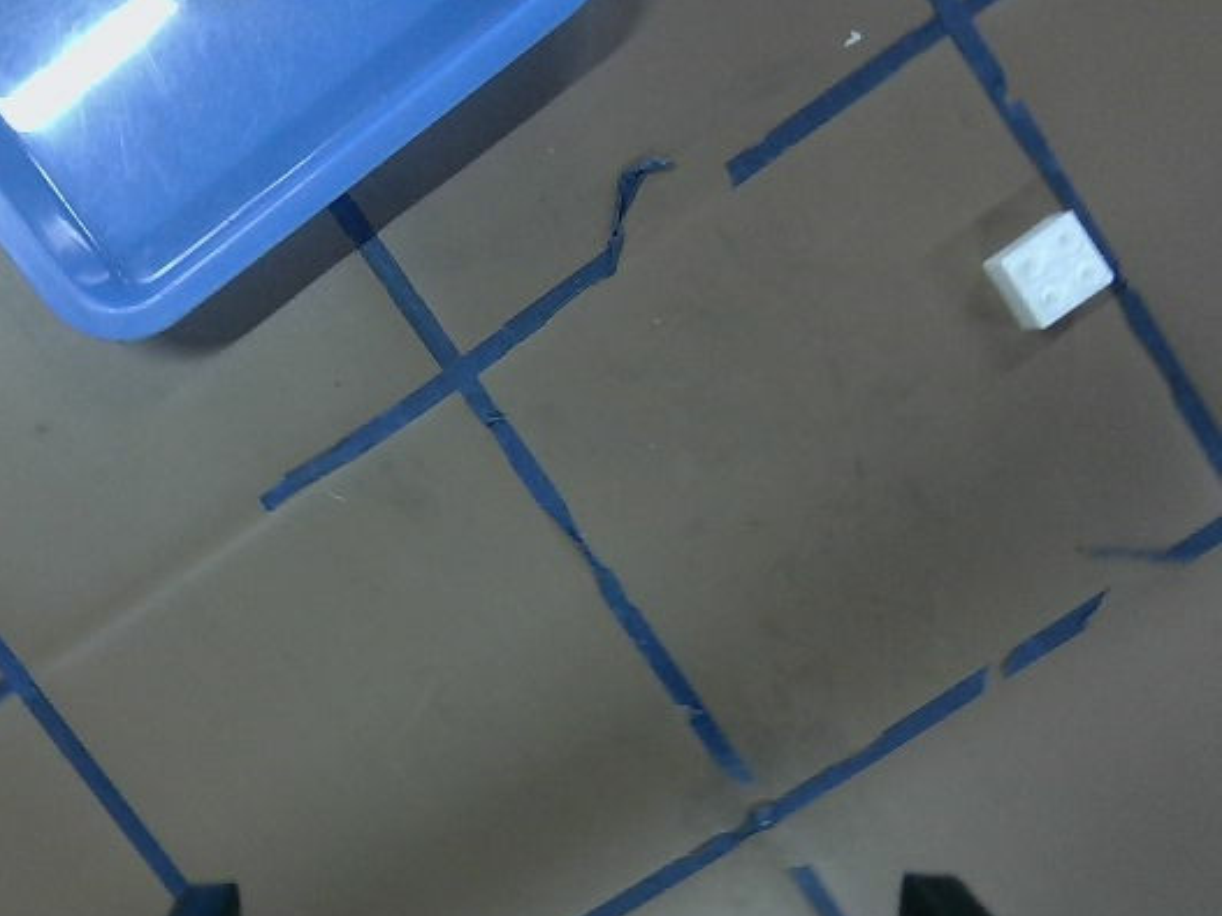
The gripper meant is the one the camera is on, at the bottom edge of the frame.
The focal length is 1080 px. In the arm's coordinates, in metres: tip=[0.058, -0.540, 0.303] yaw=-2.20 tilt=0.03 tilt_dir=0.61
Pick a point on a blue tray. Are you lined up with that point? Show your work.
Blue tray: at (142, 121)
Where the gripper would land: (533, 579)
Gap right in the picture ~ -0.156 m
Gap up in the picture ~ 0.193 m
Picture right, in the arm's axes = (cos(yaw), sin(yaw)) = (cos(-2.20), sin(-2.20)) = (-0.589, -0.808)
Picture up, in the arm's axes = (-sin(yaw), cos(yaw)) = (0.808, -0.589)
Move = gap right * picture right + gap up * picture up = -0.156 * (-0.589, -0.808) + 0.193 * (0.808, -0.589) = (0.248, 0.012) m
Target = tip + move = (0.058, -0.540) + (0.248, 0.012) = (0.306, -0.528) m
Distance to move = sqrt(0.248**2 + 0.012**2) = 0.248 m
Lined up (within 0.02 m)? 0.248 >= 0.02, so no
